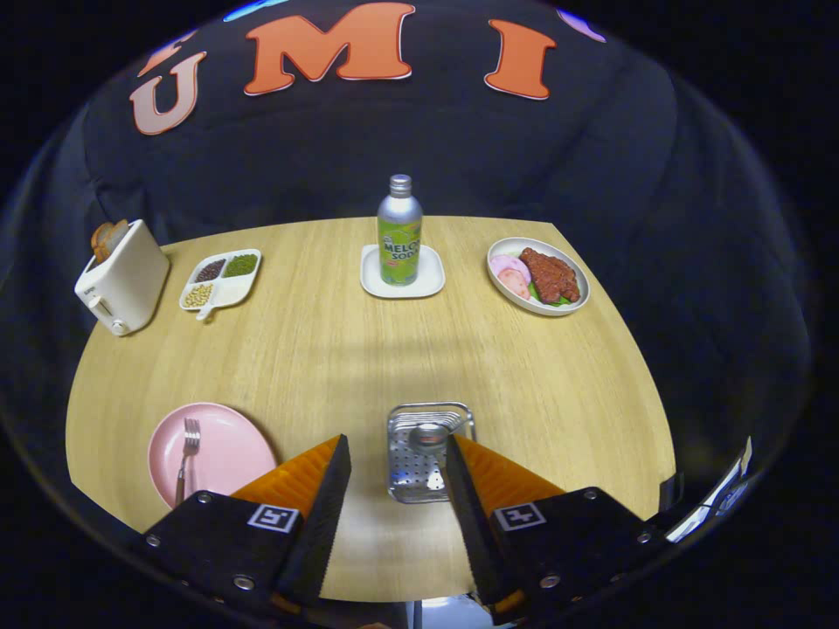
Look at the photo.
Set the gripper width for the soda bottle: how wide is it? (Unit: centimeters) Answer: 5.7
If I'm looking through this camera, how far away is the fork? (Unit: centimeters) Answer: 26.4
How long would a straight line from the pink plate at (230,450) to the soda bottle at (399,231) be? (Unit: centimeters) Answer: 38.7
